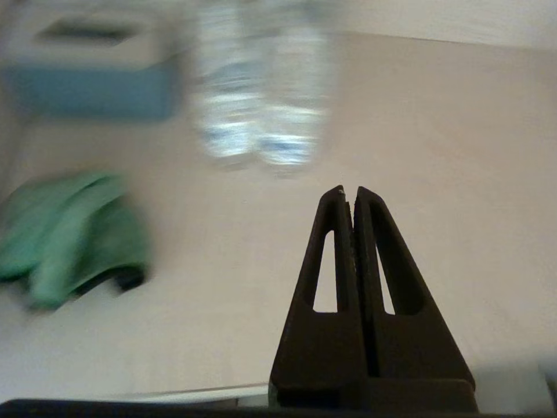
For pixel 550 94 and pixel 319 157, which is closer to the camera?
pixel 319 157

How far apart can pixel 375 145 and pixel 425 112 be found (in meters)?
0.111

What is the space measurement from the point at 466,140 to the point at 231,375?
0.442 metres

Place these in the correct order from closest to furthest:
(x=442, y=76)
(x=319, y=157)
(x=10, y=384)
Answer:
(x=10, y=384) → (x=319, y=157) → (x=442, y=76)

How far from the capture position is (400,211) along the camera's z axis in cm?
45.6

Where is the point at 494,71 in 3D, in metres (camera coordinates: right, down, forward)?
(0.368, -0.234, 0.611)

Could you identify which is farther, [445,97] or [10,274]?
[445,97]

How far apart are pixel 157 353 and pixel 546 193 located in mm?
526

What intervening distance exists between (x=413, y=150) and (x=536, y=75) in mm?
323

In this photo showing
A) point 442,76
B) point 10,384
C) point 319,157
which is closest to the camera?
point 10,384

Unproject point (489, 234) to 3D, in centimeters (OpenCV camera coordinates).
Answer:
(26.6, 3.3, 45.1)

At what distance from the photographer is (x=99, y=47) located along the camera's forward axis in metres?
0.422

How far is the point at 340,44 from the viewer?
0.601 meters

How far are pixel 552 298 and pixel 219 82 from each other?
0.444m

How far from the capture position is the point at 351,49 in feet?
1.964

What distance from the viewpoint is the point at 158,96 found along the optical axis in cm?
44.9

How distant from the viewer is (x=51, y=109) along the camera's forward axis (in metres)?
0.454

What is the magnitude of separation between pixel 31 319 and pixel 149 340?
0.109 meters

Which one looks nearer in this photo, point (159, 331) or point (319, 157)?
point (159, 331)

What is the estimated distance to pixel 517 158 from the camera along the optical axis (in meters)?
0.519

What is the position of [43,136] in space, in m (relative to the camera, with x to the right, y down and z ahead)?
(-0.270, -0.083, 0.464)

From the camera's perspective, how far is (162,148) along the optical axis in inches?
18.61

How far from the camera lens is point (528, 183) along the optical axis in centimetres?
49.7
